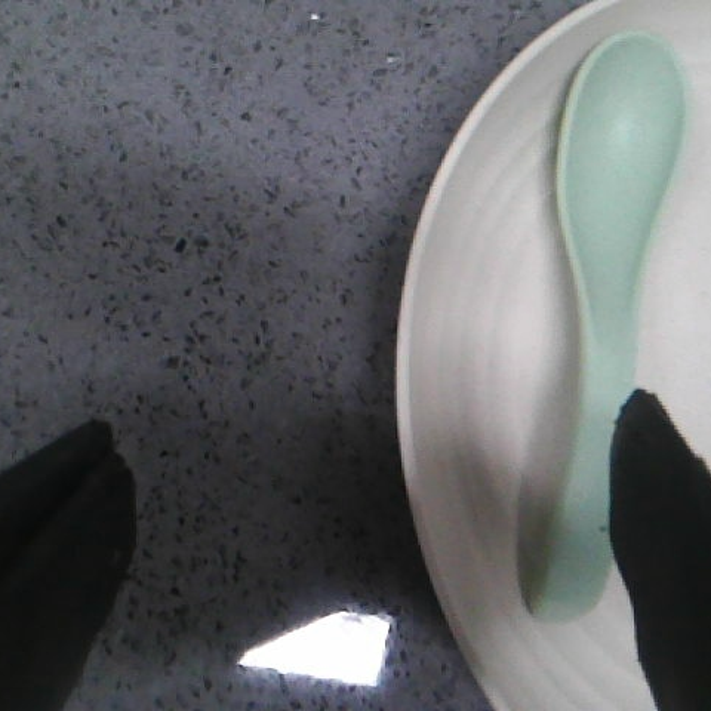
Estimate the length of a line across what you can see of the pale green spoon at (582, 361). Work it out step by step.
Physical size ≈ 14.9 cm
Edge pixels: (540, 615), (638, 33)
Size in the image = √((638 − 540)² + (615 − 33)²) = 590 px
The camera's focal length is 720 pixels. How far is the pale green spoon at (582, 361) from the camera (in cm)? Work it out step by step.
Depth = focal length × physical size / size in the image = 720 × 14.9 / 590 = 18.2 cm
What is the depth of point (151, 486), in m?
0.17
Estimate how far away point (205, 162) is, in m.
0.19
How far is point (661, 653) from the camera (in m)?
0.09
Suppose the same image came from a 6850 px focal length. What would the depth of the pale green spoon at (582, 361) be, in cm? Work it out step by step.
Depth = focal length × physical size / size in the image = 6850 × 14.9 / 590 = 173.0 cm
